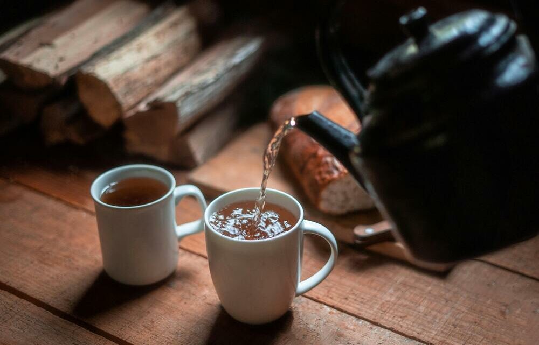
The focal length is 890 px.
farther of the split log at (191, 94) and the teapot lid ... The split log.
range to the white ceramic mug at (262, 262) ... 794 millimeters.
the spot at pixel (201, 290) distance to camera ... 885 millimeters.
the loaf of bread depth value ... 998 millimeters.
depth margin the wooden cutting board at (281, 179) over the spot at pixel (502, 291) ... 162 millimeters.
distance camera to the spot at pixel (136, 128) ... 1077 millimeters.
